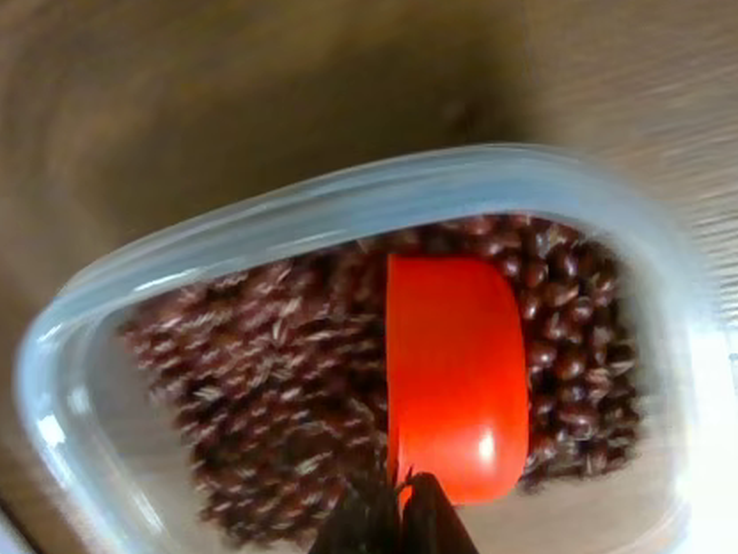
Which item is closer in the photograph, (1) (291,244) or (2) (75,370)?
(1) (291,244)

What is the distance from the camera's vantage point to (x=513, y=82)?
16.0cm

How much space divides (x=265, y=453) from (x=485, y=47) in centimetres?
12.8

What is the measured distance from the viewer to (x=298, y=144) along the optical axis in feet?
0.594

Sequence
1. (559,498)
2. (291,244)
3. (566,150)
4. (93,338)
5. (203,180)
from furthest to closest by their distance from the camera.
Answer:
(559,498) > (203,180) > (566,150) > (93,338) > (291,244)

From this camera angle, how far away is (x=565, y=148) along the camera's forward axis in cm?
16.4

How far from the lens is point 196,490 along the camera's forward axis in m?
0.171

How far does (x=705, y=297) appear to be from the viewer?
0.173 m

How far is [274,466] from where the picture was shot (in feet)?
0.533

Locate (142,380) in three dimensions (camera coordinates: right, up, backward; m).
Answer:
(-0.060, -0.028, -0.157)

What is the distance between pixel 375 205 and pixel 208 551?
0.125 metres

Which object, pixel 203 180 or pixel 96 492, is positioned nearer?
pixel 96 492

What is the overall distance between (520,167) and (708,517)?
90 mm

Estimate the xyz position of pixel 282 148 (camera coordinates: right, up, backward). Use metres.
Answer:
(-0.027, 0.040, -0.183)

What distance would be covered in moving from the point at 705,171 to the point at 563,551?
0.519 feet

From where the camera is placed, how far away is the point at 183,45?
17.7cm

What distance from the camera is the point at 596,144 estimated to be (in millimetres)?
162

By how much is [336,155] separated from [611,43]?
8.4cm

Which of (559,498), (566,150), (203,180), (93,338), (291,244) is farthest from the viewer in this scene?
(559,498)

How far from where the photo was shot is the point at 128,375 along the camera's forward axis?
0.510 feet

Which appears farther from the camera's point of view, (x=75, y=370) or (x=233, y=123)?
(x=233, y=123)

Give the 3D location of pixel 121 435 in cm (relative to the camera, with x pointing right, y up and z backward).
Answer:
(-6.7, -4.3, -15.8)
